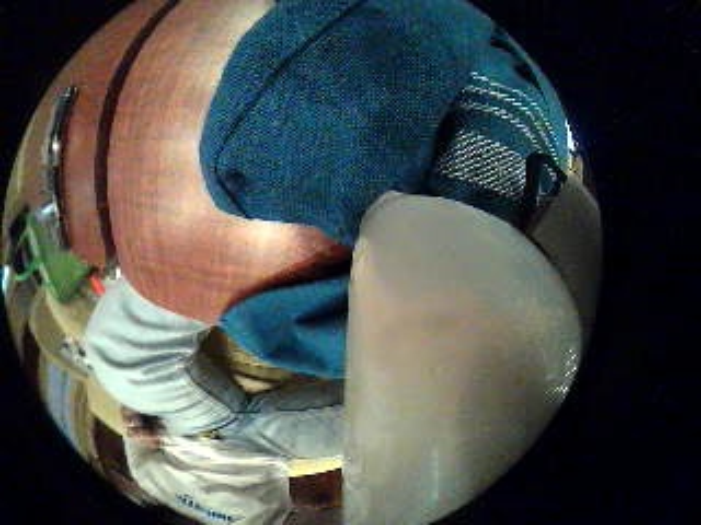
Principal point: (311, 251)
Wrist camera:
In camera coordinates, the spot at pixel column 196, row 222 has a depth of 10.1 cm.
